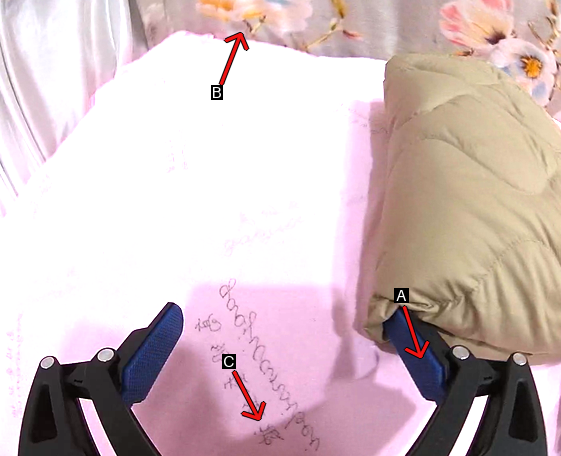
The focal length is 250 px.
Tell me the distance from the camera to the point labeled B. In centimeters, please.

43.7

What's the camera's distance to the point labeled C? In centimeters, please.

9.2

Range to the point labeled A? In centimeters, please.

6.9

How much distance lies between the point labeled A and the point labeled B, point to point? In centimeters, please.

63.6

